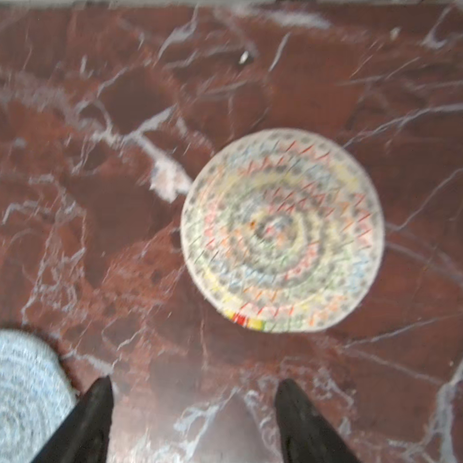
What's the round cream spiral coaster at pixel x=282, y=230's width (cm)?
10.8

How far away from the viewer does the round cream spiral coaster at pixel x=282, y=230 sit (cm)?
16.5

